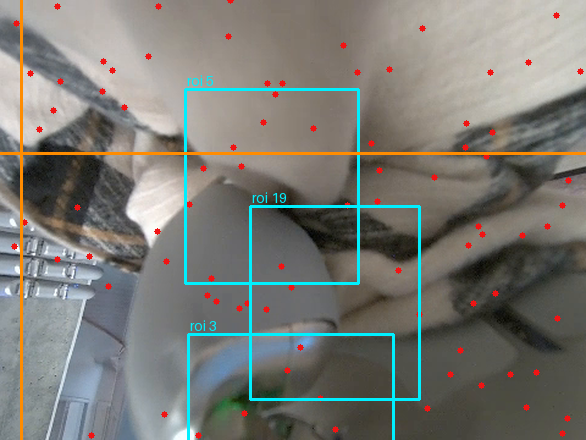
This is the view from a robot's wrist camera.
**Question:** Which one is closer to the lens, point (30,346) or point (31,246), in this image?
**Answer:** The nearer one is point (31,246).

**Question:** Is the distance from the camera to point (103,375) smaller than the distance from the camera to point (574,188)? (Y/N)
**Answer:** N.

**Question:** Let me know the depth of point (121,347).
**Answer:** Depth: 69.4 centimetres.

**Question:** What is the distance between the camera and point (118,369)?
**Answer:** It's about 68.1 centimetres away.

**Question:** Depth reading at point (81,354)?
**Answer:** Approximately 61.5 centimetres.

